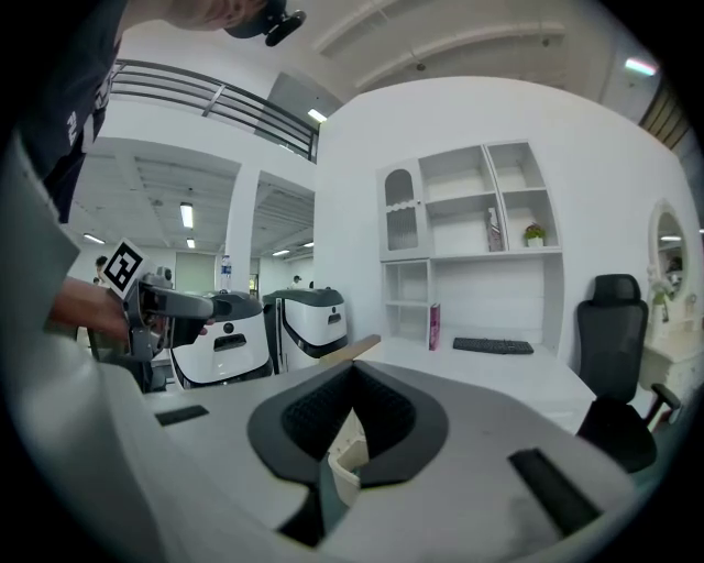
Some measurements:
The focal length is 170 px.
Say the depth of the spot at (260, 277).
Options: 6.09 m | 8.81 m | 18.42 m | 12.74 m

6.09 m

Depth-wise, which is further back, the spot at (303, 196) or the spot at (330, 291)?
Options: the spot at (303, 196) | the spot at (330, 291)

the spot at (303, 196)

Tell me the distance between the camera and the spot at (218, 175).
Options: 4.49 m | 1.74 m | 1.09 m | 2.80 m

1.74 m

Does the camera see the spot at (250, 321) at a greater distance than the spot at (215, 173)?
Options: Yes | No

No

From the spot at (250, 321), how far is the spot at (215, 173)?
Options: 1.22 m | 2.33 m

2.33 m

Is distance camera to the spot at (385, 337) smaller than 3 m?
Options: Yes | No

Yes

Straight-line distance, the spot at (260, 277) to the spot at (303, 196)?
Options: 4.96 m | 10.70 m | 2.30 m | 23.08 m

4.96 m

